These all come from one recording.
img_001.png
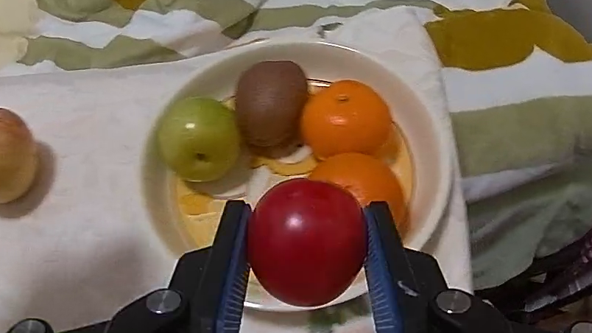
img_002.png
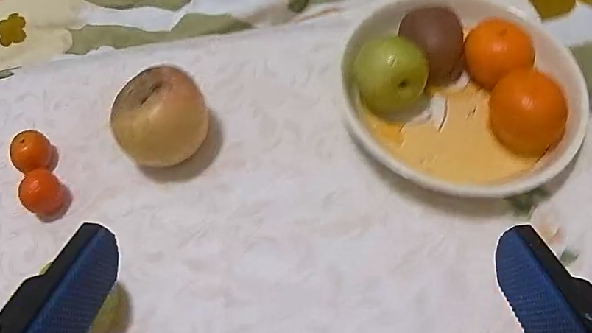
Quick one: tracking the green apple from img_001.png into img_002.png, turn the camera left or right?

right

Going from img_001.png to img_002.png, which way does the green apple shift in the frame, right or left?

right

